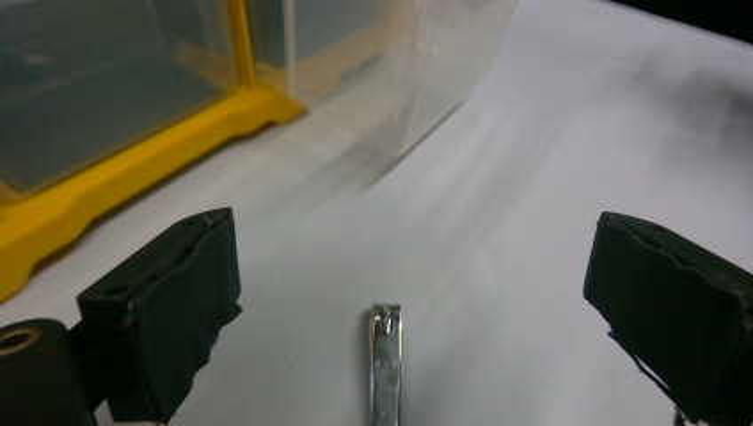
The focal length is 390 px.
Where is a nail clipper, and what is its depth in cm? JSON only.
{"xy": [384, 364], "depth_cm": 13.5}
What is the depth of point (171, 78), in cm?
17.2
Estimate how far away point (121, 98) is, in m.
0.16
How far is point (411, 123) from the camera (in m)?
0.18
